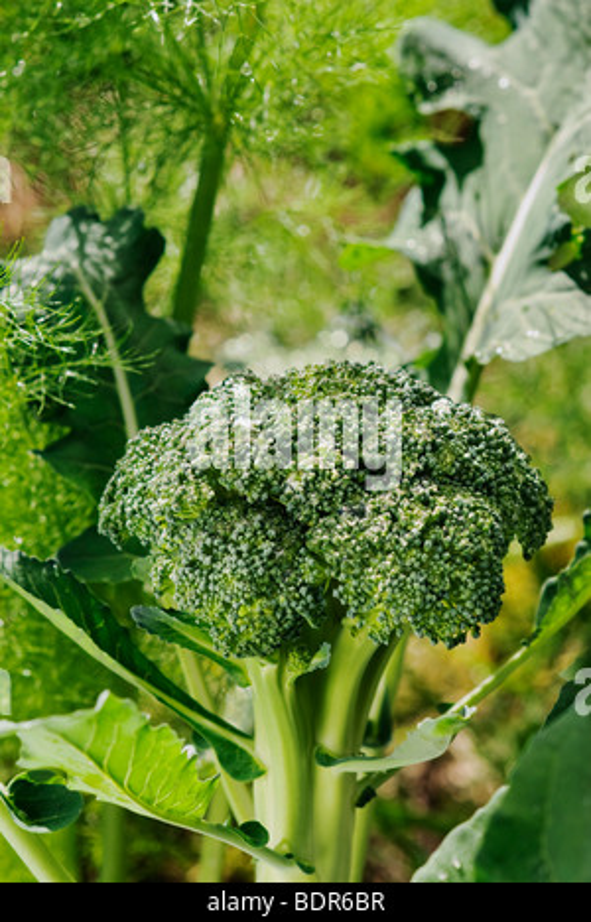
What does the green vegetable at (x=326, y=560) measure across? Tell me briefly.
Edge to edge, the green vegetable at (x=326, y=560) spans 133 millimeters.

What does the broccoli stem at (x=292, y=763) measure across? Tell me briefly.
Edge to edge, the broccoli stem at (x=292, y=763) spans 35 millimeters.

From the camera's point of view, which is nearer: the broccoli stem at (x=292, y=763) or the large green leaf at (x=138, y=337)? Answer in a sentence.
Between the broccoli stem at (x=292, y=763) and the large green leaf at (x=138, y=337), the one more in the foreground is the broccoli stem.

